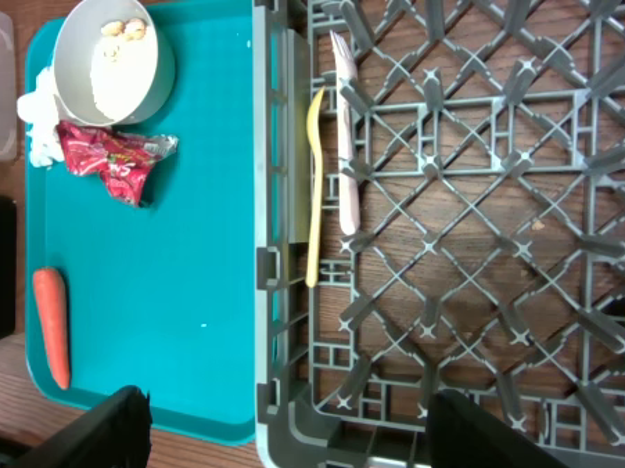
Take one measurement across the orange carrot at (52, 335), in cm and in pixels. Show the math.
Real size ≈ 12.8 cm
Opposite edges: (47, 267), (57, 383)
Size in the image = √((57 − 47)² + (383 − 267)²) = 116 px
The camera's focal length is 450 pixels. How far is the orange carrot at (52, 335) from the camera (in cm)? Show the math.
Depth = focal length × real size / size in the image = 450 × 12.8 / 116 = 49.7 cm
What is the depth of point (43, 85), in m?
0.445
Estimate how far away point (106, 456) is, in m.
0.075
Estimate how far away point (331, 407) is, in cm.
37.3
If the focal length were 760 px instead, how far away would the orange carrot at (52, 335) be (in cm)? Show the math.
Depth = focal length × real size / size in the image = 760 × 12.8 / 116 = 83.9 cm
